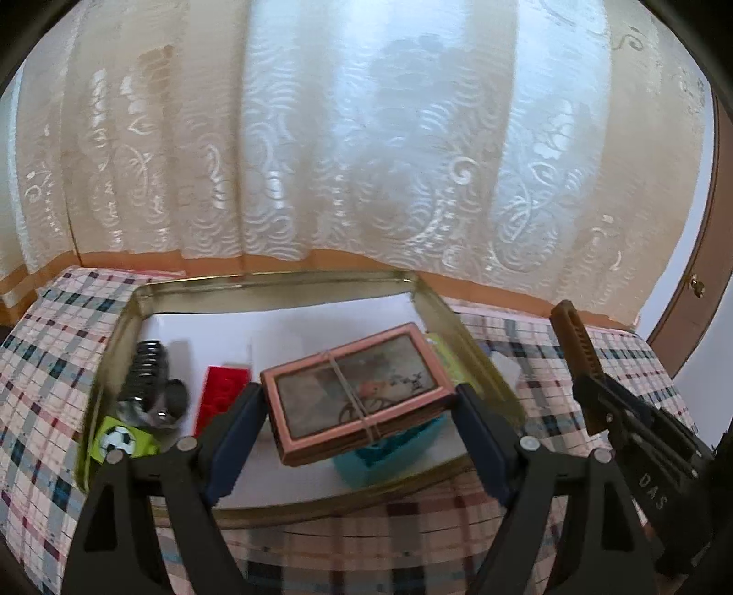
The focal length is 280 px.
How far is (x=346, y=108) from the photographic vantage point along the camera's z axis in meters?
0.235

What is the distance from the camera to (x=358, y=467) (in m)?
0.132

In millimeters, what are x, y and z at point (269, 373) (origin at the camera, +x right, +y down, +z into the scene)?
(-37, 25, 109)

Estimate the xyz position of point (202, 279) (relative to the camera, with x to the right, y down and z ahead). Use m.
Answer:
(-0.147, -0.031, 0.233)

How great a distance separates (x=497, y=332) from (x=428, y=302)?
4.44 inches

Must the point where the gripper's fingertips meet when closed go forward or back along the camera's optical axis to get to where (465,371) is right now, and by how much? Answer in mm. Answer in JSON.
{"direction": "forward", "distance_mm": 85}

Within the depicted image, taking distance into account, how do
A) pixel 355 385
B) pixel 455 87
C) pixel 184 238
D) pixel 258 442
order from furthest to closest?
1. pixel 184 238
2. pixel 455 87
3. pixel 258 442
4. pixel 355 385

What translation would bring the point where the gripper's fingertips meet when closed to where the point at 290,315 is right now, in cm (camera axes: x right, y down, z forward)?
(-6.7, -3.3, 14.2)

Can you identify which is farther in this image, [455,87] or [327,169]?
[327,169]

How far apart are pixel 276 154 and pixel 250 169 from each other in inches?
1.21

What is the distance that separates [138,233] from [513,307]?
52.6cm

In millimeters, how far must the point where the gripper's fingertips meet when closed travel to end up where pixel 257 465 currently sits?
92

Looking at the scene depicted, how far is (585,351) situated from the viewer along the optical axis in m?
0.142

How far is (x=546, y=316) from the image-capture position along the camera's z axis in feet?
1.240

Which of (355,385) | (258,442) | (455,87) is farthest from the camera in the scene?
(455,87)

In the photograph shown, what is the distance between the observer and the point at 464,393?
10.3 cm

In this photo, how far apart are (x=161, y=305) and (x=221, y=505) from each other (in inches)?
7.60

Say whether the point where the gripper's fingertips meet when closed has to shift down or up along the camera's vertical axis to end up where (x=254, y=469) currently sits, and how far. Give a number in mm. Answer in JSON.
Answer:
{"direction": "down", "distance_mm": 65}

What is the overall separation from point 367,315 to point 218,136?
0.240 metres

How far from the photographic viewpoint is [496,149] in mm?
219

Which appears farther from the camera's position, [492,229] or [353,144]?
[492,229]

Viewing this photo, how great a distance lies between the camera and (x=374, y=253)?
32.5cm

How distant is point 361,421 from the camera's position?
0.319 feet

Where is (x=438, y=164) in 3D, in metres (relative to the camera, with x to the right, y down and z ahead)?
(0.079, -0.147, 0.242)

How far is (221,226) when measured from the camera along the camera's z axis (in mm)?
274

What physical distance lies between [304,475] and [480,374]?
6.00 inches

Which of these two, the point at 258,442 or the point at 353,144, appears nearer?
the point at 258,442
